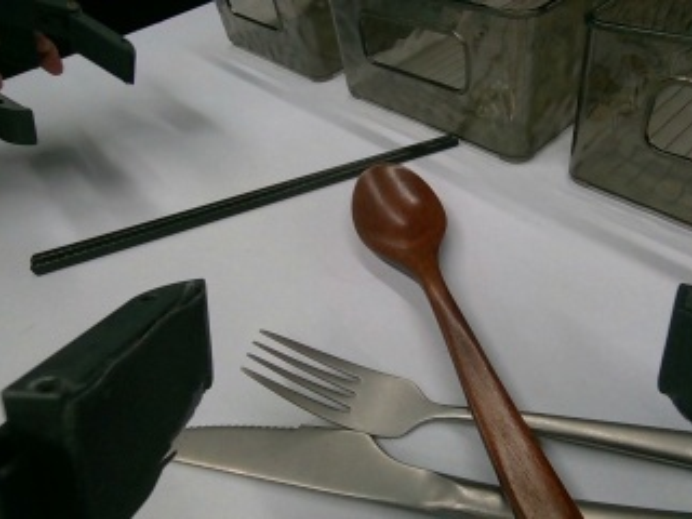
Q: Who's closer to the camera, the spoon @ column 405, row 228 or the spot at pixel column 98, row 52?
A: Closer: the spoon @ column 405, row 228
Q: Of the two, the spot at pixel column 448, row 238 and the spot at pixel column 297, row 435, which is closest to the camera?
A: I'd say the spot at pixel column 297, row 435.
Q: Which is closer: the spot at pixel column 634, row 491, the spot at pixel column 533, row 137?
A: The spot at pixel column 634, row 491 is nearer.
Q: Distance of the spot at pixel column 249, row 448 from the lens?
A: About 16.4 cm.
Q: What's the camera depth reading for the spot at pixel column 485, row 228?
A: The camera is 21.2 cm from the spot at pixel column 485, row 228.
